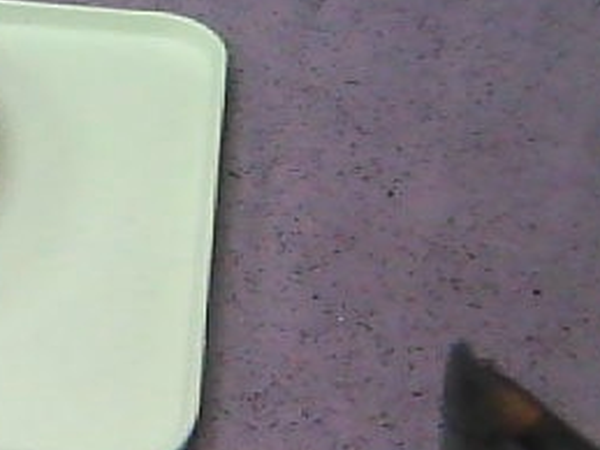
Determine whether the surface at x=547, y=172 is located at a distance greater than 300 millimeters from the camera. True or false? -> True.
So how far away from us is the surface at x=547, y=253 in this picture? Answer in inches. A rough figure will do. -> Approximately 18 inches.
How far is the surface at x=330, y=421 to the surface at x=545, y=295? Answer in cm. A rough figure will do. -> 10 centimeters or so.
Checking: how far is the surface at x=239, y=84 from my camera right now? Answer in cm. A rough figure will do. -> It's about 52 centimeters away.
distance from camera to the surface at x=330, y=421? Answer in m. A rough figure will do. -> Estimated at 0.38 meters.
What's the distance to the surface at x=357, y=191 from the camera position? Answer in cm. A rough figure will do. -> The camera is 47 centimeters from the surface at x=357, y=191.
